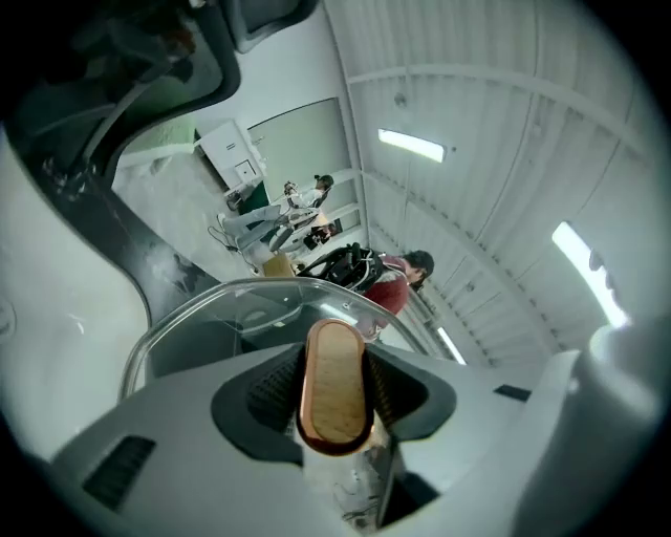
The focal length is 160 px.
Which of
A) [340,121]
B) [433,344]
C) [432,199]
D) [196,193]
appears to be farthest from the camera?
[433,344]

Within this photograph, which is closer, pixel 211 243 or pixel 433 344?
pixel 211 243

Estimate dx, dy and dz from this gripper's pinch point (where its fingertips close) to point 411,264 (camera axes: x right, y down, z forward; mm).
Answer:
(460, -56, 790)

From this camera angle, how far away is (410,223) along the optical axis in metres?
2.96

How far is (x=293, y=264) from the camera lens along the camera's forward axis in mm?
2607

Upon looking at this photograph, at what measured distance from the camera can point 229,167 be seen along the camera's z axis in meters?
1.91

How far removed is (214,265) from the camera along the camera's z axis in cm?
134.6

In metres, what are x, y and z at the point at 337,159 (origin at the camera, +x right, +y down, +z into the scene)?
(0.064, -2.340, 3.123)

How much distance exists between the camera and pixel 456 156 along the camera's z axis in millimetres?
1339

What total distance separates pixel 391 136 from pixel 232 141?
222.1cm

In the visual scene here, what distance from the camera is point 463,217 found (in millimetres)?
1710

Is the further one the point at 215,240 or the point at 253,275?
the point at 253,275

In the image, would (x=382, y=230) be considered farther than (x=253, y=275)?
Yes

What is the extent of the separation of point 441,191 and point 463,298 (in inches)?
74.33

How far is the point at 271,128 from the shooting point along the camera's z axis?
2.15 meters

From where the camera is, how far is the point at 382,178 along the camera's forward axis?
115.56 inches

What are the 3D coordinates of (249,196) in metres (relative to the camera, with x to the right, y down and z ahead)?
(-1.529, -1.234, 2.506)

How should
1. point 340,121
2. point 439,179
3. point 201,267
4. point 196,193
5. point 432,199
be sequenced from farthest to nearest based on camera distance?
point 340,121 → point 432,199 → point 439,179 → point 196,193 → point 201,267

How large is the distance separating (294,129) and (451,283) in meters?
4.07

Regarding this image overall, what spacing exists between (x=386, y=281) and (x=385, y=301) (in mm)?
96

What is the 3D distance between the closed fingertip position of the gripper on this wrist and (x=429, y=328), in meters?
4.73

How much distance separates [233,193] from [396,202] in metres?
3.10

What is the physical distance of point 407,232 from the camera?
3.20 m

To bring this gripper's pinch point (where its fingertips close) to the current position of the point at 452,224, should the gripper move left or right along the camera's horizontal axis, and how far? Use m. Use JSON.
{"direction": "right", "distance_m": 1.687}

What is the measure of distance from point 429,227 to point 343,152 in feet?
7.88

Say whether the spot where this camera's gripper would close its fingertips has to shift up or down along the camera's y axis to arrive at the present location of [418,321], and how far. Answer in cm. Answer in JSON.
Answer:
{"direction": "down", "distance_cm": 144.6}

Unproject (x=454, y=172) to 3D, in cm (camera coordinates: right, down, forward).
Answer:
(147.9, -114.2, 149.5)
